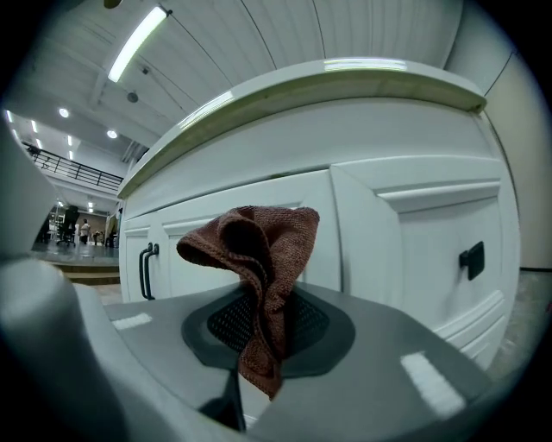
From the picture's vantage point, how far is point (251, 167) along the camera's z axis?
0.454 ft

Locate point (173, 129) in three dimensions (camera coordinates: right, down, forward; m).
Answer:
(-0.182, -0.157, 0.173)

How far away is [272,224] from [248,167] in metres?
0.082

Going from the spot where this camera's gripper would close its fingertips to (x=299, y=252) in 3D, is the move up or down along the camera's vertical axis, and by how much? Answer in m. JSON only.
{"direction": "up", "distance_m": 0.029}

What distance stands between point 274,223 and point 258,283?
4.2cm

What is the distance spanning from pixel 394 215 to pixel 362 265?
0.048 m

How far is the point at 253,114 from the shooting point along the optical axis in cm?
14.3

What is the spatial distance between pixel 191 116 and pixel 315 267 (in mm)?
267

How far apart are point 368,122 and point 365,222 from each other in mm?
109

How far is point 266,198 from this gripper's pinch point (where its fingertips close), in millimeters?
73

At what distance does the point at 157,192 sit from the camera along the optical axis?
0.210 meters

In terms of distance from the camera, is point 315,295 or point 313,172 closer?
point 315,295

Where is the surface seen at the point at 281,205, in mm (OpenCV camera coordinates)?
(6, -10, 119)

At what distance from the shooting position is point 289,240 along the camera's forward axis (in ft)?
0.285

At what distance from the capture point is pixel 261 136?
14.1cm

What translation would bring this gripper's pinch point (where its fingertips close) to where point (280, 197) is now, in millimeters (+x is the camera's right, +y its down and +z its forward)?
(12, -71, 14)

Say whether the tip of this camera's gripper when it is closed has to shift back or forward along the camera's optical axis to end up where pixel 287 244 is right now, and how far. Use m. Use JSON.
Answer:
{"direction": "back", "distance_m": 0.020}

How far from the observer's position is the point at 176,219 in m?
0.170

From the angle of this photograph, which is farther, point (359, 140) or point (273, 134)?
point (273, 134)

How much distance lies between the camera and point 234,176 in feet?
0.474

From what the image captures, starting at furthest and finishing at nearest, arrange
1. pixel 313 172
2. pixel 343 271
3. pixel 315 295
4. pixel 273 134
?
1. pixel 273 134
2. pixel 313 172
3. pixel 343 271
4. pixel 315 295

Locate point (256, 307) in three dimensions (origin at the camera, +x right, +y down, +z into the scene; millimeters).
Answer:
(-13, 65, 81)

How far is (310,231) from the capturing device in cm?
9.0

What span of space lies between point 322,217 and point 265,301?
0.078m

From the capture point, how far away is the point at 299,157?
0.122 m

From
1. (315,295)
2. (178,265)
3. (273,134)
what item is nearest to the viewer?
(315,295)

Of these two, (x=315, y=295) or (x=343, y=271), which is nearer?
(x=315, y=295)
